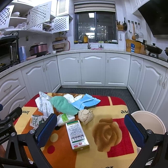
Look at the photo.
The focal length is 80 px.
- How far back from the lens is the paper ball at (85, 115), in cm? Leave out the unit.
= 27
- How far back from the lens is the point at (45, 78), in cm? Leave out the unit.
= 113
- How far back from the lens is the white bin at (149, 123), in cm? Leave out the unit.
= 34
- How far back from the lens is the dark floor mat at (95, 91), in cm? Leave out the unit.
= 150
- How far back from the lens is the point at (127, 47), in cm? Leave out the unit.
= 134
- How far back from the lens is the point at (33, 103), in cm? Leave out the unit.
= 41
